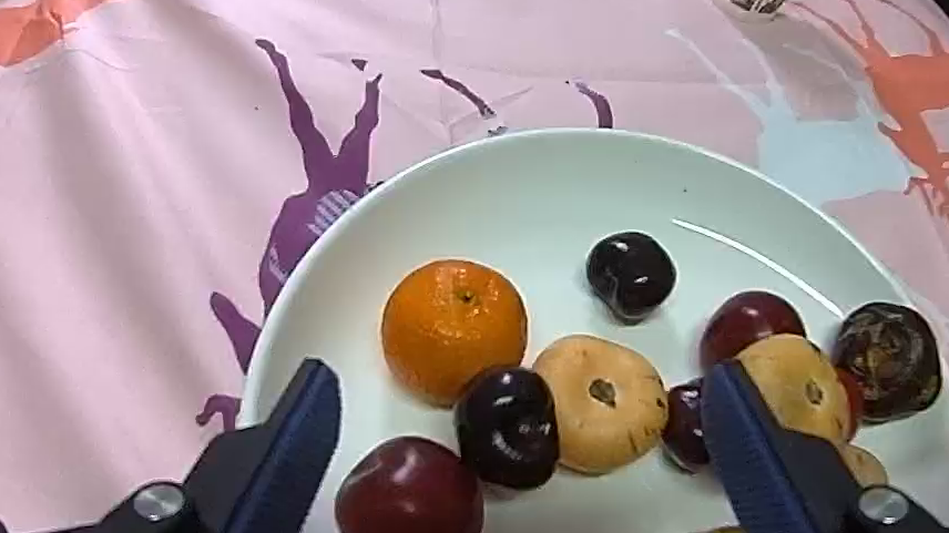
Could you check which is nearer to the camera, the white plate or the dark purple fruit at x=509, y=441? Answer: the dark purple fruit
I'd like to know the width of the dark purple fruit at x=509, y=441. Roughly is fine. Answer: 3 cm
